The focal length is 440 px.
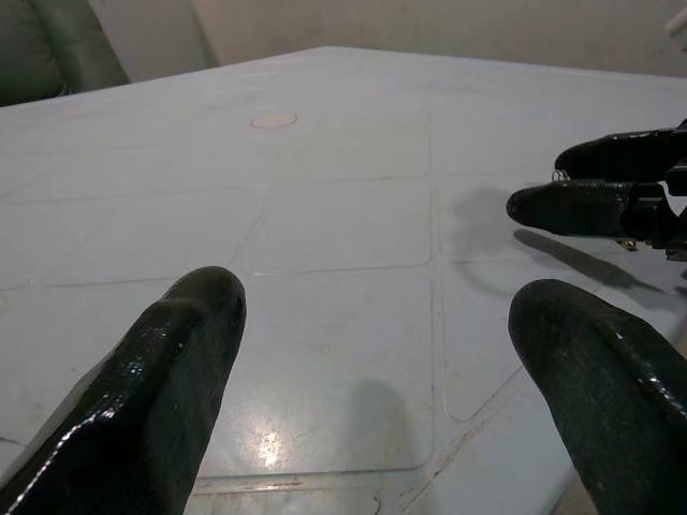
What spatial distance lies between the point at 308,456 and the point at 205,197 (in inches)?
8.51

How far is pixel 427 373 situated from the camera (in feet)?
0.54

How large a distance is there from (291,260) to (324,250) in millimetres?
19

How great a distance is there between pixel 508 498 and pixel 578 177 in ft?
0.67

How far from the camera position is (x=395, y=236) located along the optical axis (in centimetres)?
24.5

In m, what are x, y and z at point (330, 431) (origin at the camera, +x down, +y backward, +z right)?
(0.058, -0.146, -0.006)

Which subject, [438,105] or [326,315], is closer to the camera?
[326,315]

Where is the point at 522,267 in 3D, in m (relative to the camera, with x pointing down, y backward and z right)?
(0.004, -0.212, 0.085)

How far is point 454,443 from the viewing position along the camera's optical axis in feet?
0.46

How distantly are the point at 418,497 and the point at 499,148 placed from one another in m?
0.29

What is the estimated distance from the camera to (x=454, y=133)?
1.257ft

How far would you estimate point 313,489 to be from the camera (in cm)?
13.0

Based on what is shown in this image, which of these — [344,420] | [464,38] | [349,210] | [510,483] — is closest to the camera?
[510,483]

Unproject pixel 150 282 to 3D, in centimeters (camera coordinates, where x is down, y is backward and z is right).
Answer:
(1.2, -22.4, -10.1)

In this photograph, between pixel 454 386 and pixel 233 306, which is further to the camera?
pixel 454 386

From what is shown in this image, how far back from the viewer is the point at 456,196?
0.915ft

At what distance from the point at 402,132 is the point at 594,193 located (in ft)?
0.70

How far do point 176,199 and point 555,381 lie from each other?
0.28m

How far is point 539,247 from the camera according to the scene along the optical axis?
22.4 cm

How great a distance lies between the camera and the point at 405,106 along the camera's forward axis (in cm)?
47.1

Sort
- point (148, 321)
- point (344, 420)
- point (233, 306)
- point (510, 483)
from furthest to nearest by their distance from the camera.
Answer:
1. point (344, 420)
2. point (510, 483)
3. point (233, 306)
4. point (148, 321)

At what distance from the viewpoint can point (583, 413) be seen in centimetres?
7.5

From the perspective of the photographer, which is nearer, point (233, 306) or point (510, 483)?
point (233, 306)
